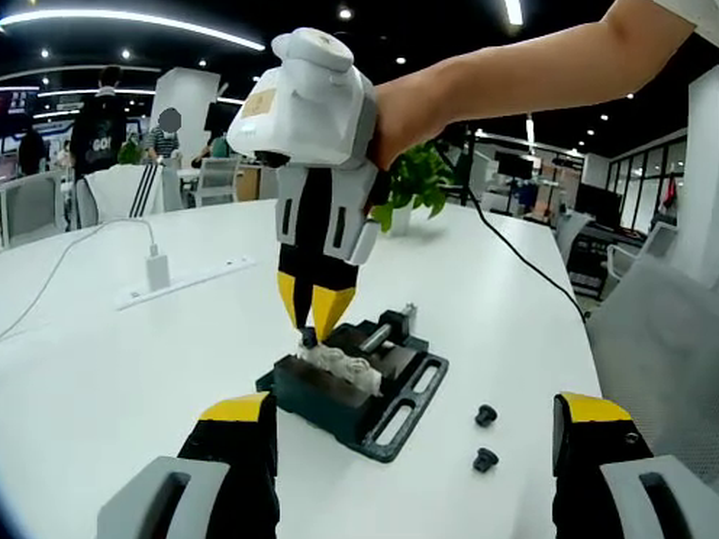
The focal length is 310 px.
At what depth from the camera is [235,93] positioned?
17.550 feet

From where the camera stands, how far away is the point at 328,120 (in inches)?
5.87

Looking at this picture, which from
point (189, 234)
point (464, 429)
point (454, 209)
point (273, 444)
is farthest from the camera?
point (454, 209)

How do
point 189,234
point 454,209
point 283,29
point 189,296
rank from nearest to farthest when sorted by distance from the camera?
1. point 189,296
2. point 189,234
3. point 454,209
4. point 283,29

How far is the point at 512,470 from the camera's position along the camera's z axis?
0.176 m

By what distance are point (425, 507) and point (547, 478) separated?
10.0 cm

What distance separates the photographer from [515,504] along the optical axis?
14.5 cm

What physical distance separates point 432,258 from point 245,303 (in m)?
0.450

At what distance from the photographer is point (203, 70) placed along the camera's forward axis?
4639 mm

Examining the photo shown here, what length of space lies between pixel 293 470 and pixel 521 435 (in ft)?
0.620

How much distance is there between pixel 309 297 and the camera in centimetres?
23.4

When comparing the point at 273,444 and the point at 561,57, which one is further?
the point at 561,57

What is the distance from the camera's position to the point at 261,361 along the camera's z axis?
0.963 feet

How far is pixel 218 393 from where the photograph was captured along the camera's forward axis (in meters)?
0.239

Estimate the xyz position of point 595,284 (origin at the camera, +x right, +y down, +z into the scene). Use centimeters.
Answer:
(231.4, 15.8, 238.2)

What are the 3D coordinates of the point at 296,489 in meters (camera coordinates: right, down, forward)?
(-0.049, 0.144, 0.163)

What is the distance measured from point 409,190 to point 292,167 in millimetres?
631

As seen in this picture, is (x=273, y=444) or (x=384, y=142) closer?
(x=273, y=444)

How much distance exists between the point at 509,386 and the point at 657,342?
204 mm

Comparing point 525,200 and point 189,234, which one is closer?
point 189,234

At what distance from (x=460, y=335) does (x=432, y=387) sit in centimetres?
12.8

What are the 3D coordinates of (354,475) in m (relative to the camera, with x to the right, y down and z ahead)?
(-0.009, 0.143, 0.178)

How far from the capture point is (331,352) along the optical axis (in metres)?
0.234
